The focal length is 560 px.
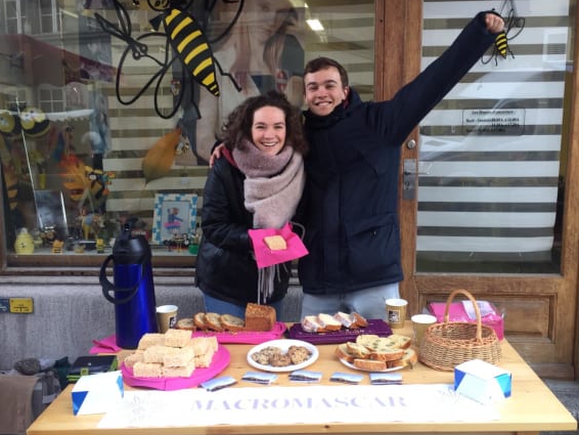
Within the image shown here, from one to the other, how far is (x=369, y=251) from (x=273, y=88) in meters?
1.86

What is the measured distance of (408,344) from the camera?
216 centimetres

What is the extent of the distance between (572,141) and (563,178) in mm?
254

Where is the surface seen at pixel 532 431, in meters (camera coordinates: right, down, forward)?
(0.76, 0.67, 1.73)

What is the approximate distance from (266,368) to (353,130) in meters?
1.20

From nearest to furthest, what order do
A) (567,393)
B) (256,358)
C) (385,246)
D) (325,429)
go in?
1. (325,429)
2. (256,358)
3. (385,246)
4. (567,393)

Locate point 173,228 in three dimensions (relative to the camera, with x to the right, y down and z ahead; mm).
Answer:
(-881, 86, 4229)

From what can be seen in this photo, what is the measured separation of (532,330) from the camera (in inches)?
150

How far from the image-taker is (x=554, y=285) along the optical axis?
3.74 meters

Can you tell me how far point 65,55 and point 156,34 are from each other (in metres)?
0.72

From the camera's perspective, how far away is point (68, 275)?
4116mm

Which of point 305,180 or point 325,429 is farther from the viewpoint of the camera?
point 305,180

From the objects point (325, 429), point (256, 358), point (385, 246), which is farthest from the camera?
point (385, 246)

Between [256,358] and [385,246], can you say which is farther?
[385,246]

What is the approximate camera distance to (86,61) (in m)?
4.19

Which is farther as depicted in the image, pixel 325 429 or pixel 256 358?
pixel 256 358

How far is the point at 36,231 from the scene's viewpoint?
14.0 ft

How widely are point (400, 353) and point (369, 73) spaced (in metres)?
2.33

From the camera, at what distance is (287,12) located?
3.98 m

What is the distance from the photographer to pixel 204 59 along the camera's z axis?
4081 millimetres

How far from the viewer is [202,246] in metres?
2.89

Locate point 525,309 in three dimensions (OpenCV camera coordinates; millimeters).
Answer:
(1623, 634, 3805)

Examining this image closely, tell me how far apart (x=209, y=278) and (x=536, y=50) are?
267cm
